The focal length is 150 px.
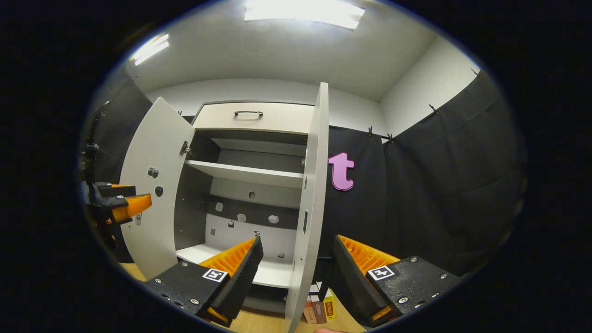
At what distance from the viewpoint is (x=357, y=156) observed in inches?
26.42

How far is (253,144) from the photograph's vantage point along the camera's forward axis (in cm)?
50.1

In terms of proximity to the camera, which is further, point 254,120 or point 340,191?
point 340,191

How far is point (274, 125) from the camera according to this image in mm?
407

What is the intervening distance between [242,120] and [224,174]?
0.201 metres

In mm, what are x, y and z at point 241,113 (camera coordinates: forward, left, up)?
(422, 180, 206)

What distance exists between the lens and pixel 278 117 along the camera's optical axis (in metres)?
0.419

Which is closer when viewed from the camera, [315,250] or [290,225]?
[315,250]

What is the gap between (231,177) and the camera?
48.5 centimetres

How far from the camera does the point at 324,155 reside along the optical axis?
150mm

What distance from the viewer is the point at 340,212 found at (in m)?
0.562

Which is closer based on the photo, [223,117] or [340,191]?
[223,117]

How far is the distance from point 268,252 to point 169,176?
0.451m

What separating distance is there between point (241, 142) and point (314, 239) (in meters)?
0.468

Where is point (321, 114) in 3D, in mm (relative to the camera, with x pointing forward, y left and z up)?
(165, -29, 75)

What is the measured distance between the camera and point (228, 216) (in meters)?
0.487

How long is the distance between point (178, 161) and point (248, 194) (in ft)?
0.933

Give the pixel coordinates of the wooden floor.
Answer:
(259, 321)
